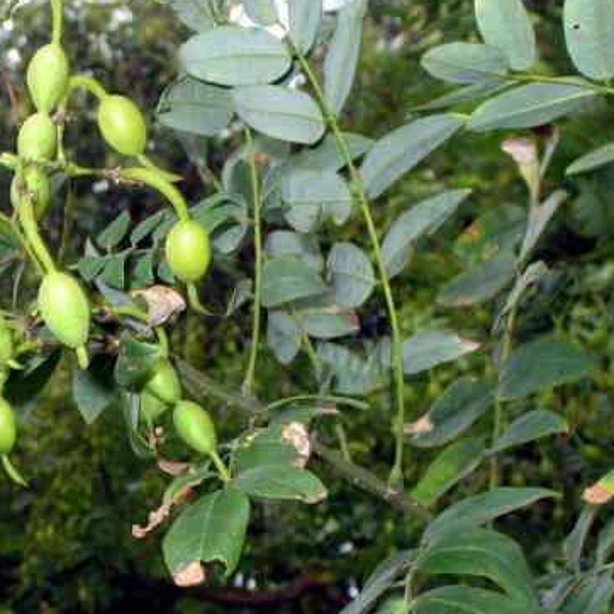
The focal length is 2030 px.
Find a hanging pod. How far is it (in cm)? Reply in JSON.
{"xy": [65, 309], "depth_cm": 37.6}
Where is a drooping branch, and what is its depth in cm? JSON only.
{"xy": [323, 450], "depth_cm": 43.5}
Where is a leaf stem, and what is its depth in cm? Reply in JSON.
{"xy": [377, 262], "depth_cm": 47.5}
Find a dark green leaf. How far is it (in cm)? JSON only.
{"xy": [485, 509], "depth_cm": 41.0}
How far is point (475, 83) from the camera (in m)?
0.424
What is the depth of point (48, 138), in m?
0.391
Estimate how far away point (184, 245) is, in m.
0.397
